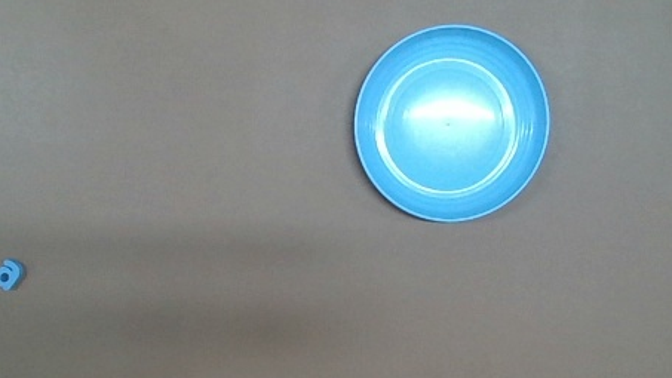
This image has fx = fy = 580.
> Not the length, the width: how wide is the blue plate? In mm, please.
195 mm
